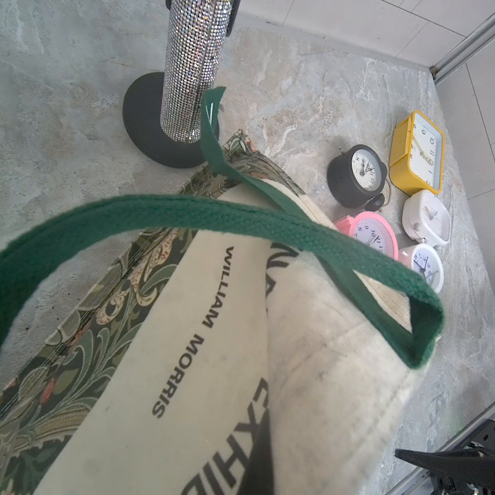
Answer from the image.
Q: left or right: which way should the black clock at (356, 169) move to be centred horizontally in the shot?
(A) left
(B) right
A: A
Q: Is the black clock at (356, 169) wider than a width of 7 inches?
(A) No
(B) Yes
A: A
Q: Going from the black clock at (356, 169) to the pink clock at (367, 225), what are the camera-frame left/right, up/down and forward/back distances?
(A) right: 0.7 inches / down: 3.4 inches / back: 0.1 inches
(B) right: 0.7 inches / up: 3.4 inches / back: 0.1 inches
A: A
